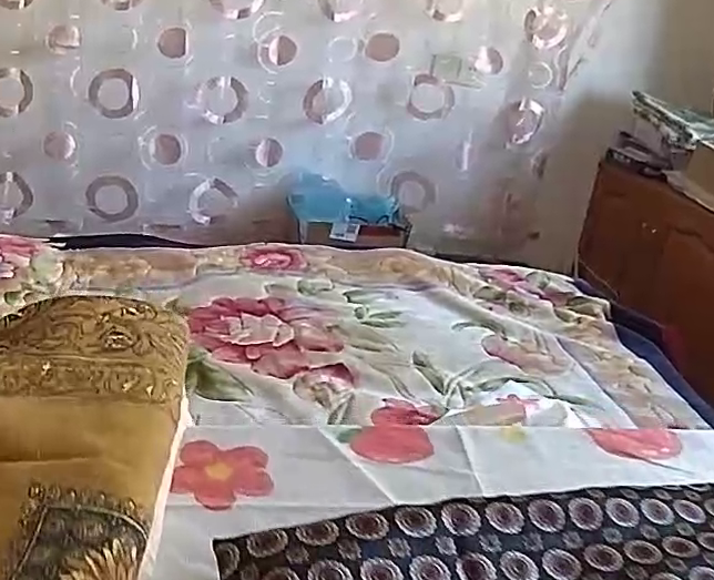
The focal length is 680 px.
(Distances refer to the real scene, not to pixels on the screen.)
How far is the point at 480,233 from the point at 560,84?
0.576 m

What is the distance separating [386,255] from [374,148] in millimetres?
713

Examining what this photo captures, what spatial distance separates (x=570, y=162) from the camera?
7.388 feet

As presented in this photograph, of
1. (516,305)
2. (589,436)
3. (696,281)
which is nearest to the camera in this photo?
(589,436)

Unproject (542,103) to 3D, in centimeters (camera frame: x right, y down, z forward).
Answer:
(58.0, -63.5, 214.2)

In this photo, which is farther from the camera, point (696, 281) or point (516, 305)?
point (696, 281)

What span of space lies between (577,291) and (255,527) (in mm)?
1370

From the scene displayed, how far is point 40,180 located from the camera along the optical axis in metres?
1.909

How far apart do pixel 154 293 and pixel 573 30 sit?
5.324 feet

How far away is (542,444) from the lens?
389 millimetres

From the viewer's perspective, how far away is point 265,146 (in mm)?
2051

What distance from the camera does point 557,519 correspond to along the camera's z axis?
0.907 ft

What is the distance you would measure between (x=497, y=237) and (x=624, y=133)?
1.932 feet

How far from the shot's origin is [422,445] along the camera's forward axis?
0.374 meters

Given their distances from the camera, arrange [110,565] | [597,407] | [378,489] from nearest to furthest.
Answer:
[110,565] → [378,489] → [597,407]

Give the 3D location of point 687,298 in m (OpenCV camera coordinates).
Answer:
(0.943, -0.011, 1.815)

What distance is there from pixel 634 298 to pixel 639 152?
510mm

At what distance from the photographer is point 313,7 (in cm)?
192.7

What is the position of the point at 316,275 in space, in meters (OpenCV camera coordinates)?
(-0.081, -0.030, 1.373)

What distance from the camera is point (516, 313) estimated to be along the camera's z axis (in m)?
1.350

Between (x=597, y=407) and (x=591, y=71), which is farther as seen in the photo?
(x=591, y=71)

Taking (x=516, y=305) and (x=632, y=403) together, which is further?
(x=516, y=305)

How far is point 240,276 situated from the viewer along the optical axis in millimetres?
1313
